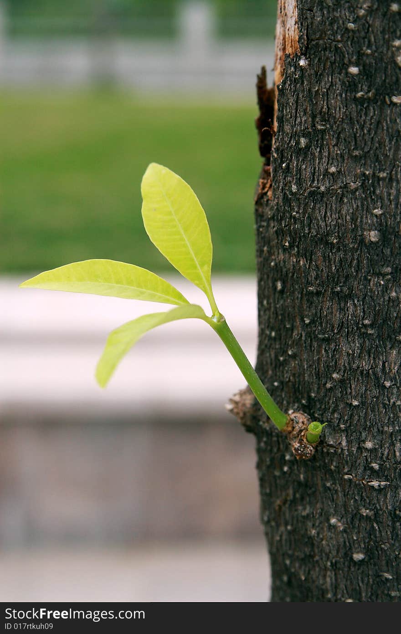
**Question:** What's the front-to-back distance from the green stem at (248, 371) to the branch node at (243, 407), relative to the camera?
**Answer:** 6.7 cm

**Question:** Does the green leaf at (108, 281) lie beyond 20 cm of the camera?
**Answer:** yes

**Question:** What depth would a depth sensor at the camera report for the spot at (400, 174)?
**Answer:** 35.9 cm

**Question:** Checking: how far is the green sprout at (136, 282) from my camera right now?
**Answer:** 35.7 cm

